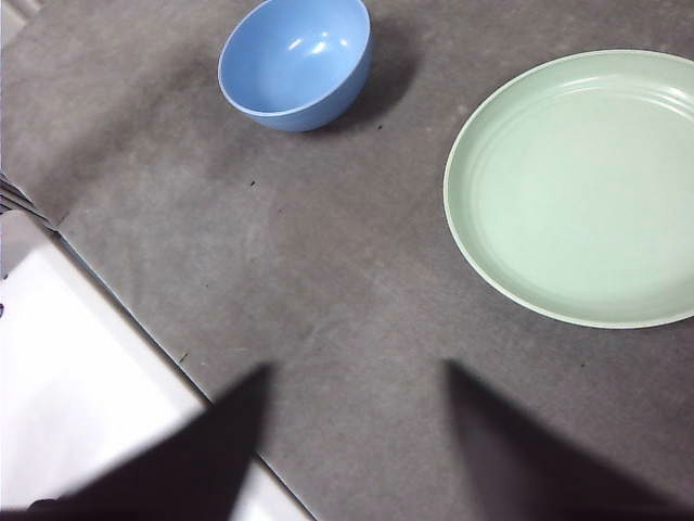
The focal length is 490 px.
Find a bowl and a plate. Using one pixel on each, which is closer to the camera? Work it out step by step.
Bowl: at (296, 62), depth: about 46.3 cm
Plate: at (580, 185), depth: about 33.7 cm
Compare the depths: 33.7 < 46.3
Closer: plate
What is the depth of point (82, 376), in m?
0.41
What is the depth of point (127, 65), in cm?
55.5
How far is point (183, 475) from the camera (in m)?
0.07
